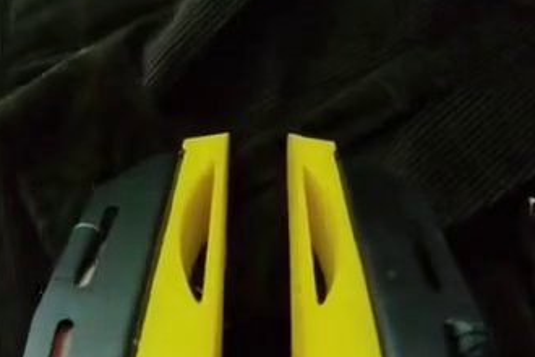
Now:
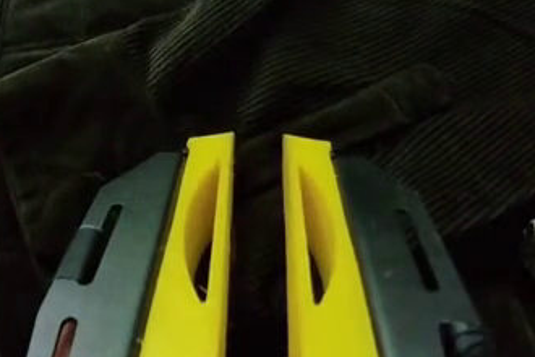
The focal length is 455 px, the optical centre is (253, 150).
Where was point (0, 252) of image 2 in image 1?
[30, 261]
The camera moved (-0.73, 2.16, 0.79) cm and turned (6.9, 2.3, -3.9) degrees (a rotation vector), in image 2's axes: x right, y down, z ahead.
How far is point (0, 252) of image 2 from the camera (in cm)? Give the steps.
Match in image 1: (30, 261)
Lens distortion: too large to triangulate
Estimated depth ≈ 15.8 cm
